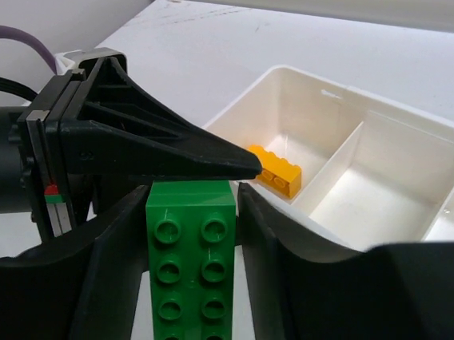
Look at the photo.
<question>In the unaltered camera image, is the yellow-orange lego @ (280, 175) to the right or left of the gripper?</question>
<answer>right</answer>
<question>Would it be correct to say the long studded green lego @ (190, 214) sits farther from the lens than the yellow-orange lego @ (280, 175)?</question>
<answer>no</answer>
<question>If a person looks straight into the lens, is the yellow-orange lego @ (280, 175) on their right side relative to the long studded green lego @ (190, 214)?</question>
<answer>no</answer>
<question>Drag the white tray @ (376, 158) horizontally toward the nearest side edge of the frame. Which of its sides is at the front, right or left?</question>
<answer>right</answer>
<question>Suppose a leash fixed at the camera lets a toy go as far as the yellow-orange lego @ (280, 175) at most. Could the toy get to the long studded green lego @ (190, 214)?</question>
<answer>yes</answer>
<question>Would cropping away the right half of the photo leave the part of the white tray @ (376, 158) in it?</question>
<answer>no</answer>
